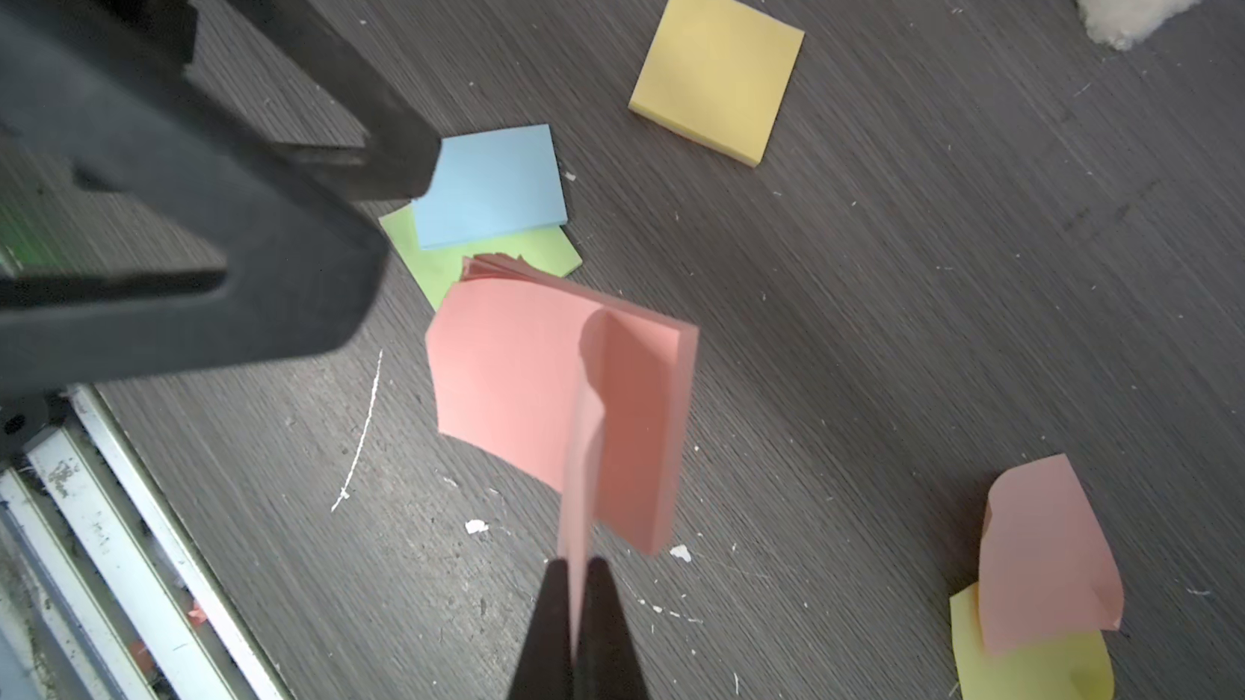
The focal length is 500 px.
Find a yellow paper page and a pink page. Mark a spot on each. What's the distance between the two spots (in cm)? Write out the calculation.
Yellow paper page: pixel (1036, 689), depth ~ 24.5 cm
Pink page: pixel (1051, 589), depth ~ 24.0 cm
Gap across the image ~ 4.9 cm
Depth gap = 24.5 - 24.0 = 0.5 cm
Distance = sqrt(gap across the image**2 + depth gap**2) = sqrt(4.9**2 + 0.5**2) = 4.9 cm
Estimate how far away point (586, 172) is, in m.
0.27
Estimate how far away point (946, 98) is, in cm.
27.9
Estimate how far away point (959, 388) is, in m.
0.27
